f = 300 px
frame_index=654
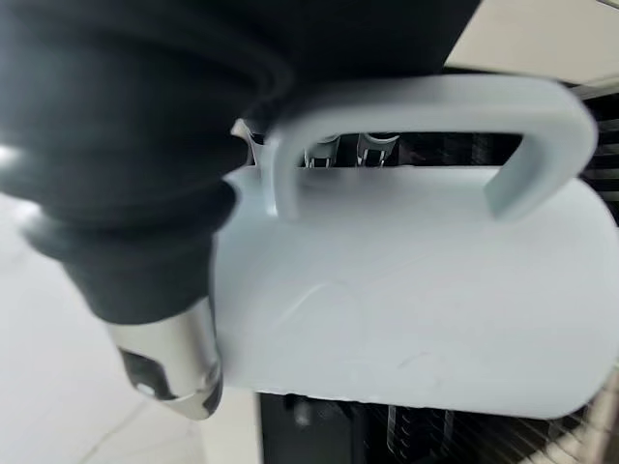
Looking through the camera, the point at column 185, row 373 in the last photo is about 9 cm away.
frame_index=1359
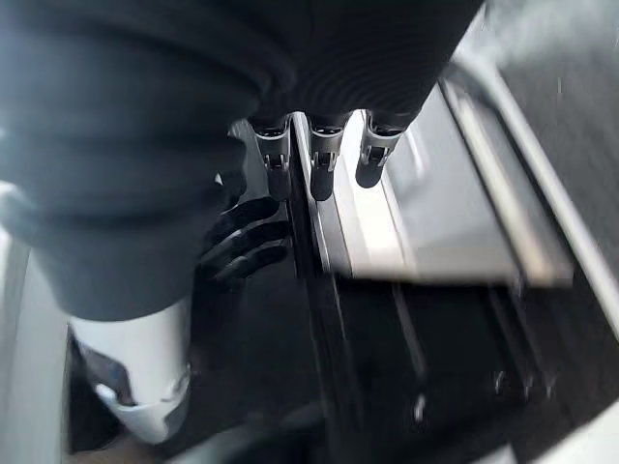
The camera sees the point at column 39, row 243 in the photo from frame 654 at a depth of 6 cm.
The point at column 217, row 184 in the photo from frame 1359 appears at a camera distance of 7 cm.
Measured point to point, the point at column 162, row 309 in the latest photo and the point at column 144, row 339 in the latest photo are 1 cm apart.
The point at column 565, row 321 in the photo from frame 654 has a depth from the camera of 9 cm.
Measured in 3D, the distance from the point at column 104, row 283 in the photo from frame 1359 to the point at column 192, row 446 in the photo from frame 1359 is 11 cm.
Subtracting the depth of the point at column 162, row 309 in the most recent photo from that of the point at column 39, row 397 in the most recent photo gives 3 cm.
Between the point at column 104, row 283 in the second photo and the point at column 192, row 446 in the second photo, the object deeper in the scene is the point at column 192, row 446 in the second photo.
